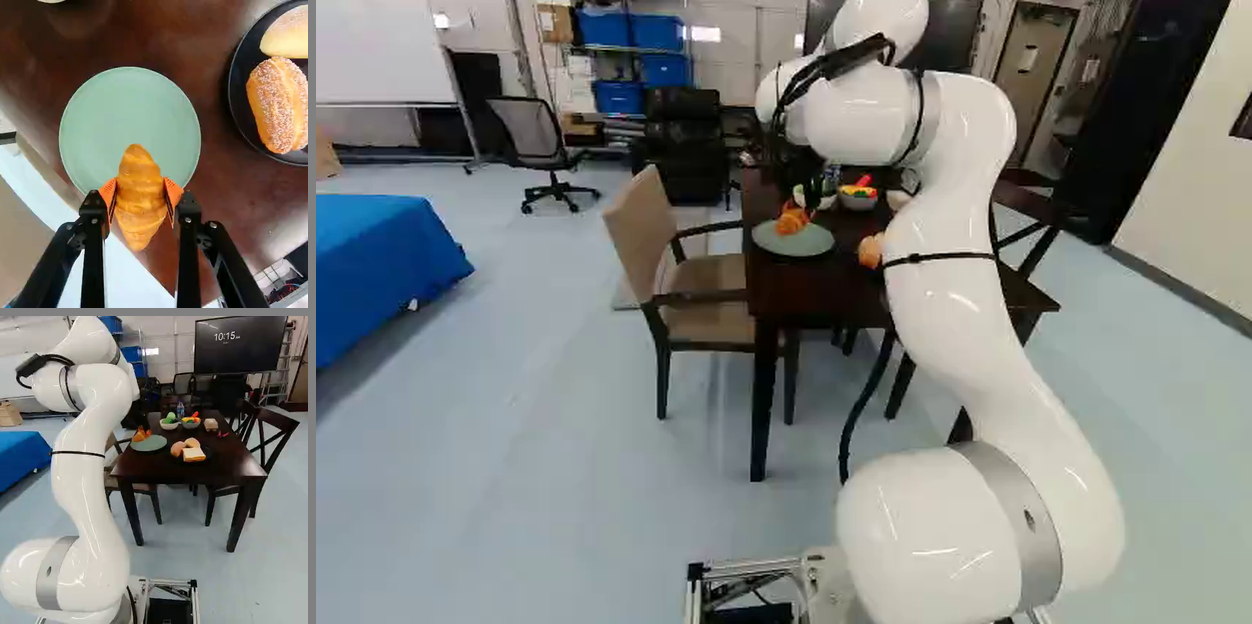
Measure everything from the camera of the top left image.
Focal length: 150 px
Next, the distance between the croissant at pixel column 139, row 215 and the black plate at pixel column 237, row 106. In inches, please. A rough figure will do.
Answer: about 9 inches
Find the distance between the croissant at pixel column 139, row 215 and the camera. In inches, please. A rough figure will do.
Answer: about 6 inches
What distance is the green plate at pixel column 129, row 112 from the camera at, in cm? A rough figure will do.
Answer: about 28 centimeters
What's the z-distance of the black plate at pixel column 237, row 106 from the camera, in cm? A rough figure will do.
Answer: about 26 centimeters
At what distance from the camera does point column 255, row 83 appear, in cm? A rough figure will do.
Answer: about 23 centimeters
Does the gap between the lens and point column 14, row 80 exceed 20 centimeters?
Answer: yes
